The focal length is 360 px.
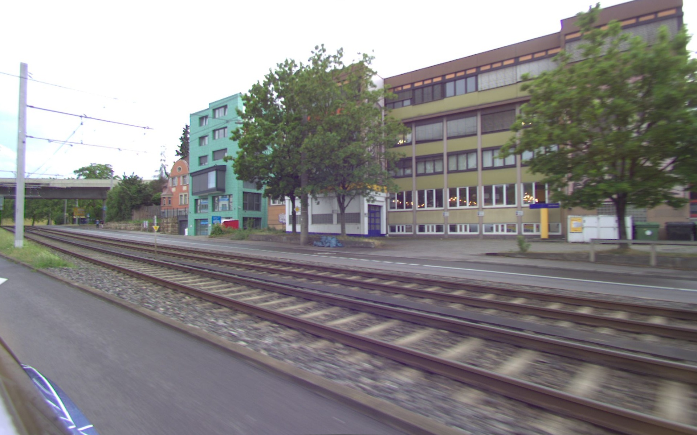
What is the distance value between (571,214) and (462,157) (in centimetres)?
1066

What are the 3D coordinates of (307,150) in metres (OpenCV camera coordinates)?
(-2.40, -4.31, 24.42)

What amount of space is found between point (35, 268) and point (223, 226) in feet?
99.5

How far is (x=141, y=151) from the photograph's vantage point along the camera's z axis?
73.4 ft

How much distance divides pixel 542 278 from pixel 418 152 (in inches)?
1020

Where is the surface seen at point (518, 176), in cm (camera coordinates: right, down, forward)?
(1470, -325, 3032)

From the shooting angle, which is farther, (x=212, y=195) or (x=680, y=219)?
(x=212, y=195)

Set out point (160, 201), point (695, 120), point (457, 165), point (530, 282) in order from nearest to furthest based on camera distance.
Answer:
point (530, 282) < point (695, 120) < point (457, 165) < point (160, 201)

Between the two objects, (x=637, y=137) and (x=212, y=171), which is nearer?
(x=637, y=137)

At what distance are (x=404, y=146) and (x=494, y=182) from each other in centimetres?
936

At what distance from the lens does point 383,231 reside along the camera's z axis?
36.7 meters

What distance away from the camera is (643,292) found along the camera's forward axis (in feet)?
27.2

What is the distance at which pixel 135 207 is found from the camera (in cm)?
6468

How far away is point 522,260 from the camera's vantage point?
52.5 ft

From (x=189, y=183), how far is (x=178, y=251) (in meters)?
46.7

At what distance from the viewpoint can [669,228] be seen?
76.8 feet

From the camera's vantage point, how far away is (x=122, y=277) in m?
10.3

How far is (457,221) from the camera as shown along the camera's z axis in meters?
33.1

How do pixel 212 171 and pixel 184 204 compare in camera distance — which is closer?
pixel 212 171

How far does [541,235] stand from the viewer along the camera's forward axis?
29.2 metres

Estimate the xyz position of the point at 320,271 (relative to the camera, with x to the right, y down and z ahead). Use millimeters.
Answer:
(-741, 1743, 11741)

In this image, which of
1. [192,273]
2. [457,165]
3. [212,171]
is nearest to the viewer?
[192,273]

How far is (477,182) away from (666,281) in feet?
72.0
